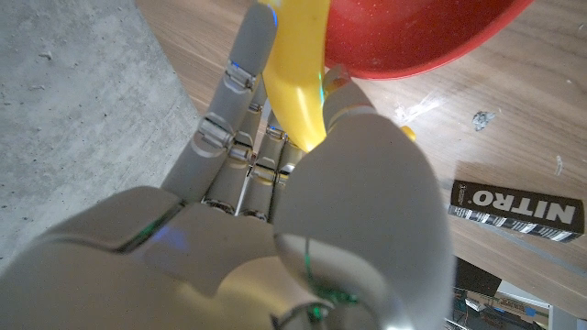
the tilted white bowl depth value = Can't see any tilted white bowl
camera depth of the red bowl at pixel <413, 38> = 15.9 centimetres
